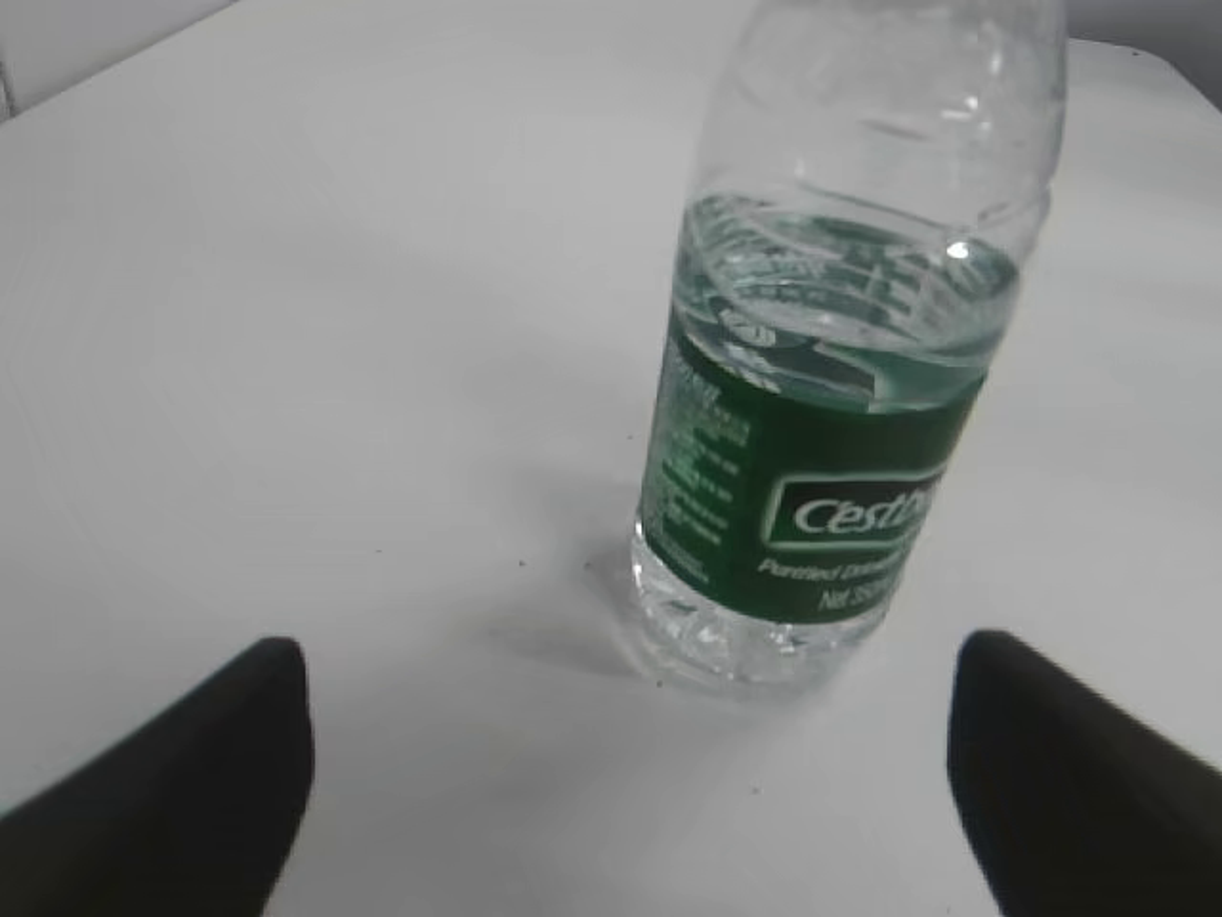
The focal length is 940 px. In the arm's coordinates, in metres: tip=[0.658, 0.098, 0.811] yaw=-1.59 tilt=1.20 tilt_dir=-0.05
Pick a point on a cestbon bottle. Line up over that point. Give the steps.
Cestbon bottle: pixel (823, 440)
Spot straight below the gripper: (591, 910)
Error right in the image ≈ 0.033 m
Error up in the image ≈ 0.053 m
Image right, in the arm's axes = (cos(yaw), sin(yaw)) = (cos(-1.59), sin(-1.59)) = (-0.019, -1.000)
Image up, in the arm's axes = (-sin(yaw), cos(yaw)) = (1.000, -0.019)
Move = error right × image right + error up × image up = 0.033 × (-0.019, -1.000) + 0.053 × (1.000, -0.019) = (0.052, -0.034) m
New position = tip + move = (0.658, 0.098) + (0.052, -0.034) = (0.710, 0.064) m
Distance to move = √(0.052² + (-0.034)²) = 0.062 m
Lined up already (within 0.02 m)? 0.062 ≥ 0.02, so no
